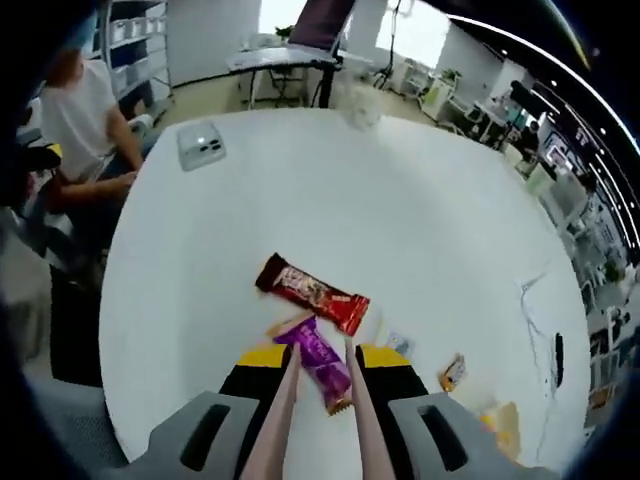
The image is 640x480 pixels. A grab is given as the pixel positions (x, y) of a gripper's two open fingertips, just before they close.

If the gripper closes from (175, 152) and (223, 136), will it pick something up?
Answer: Yes

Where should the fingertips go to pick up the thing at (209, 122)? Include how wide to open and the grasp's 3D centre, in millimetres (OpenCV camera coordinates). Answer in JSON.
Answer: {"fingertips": [[175, 150], [220, 131]], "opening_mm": 87, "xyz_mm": [-215, -184, 282]}

